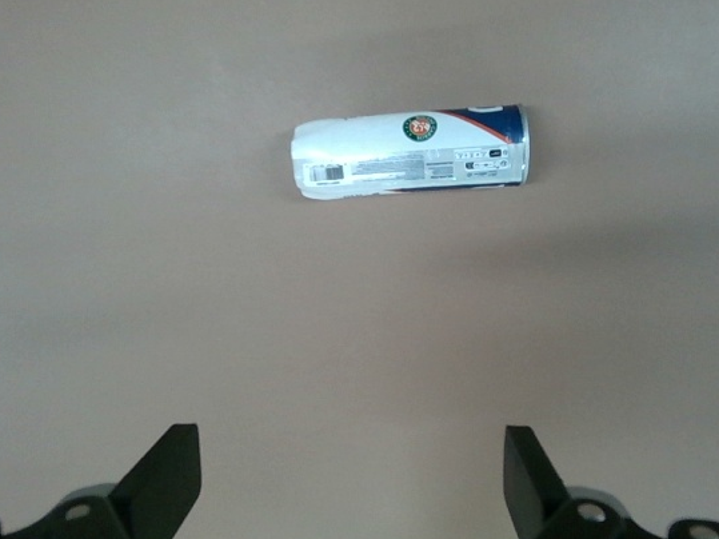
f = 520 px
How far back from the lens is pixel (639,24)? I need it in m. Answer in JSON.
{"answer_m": 0.467}
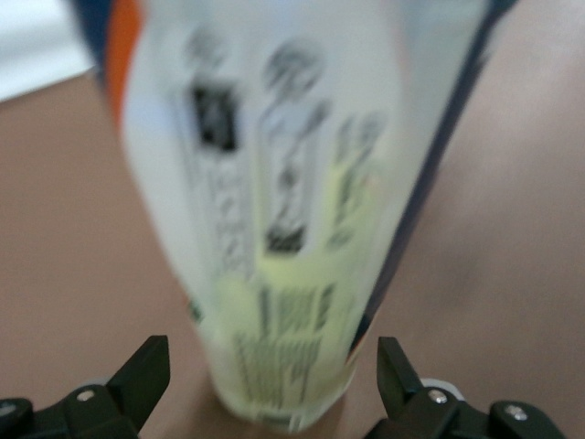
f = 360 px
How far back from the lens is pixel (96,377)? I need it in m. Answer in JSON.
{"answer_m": 0.188}
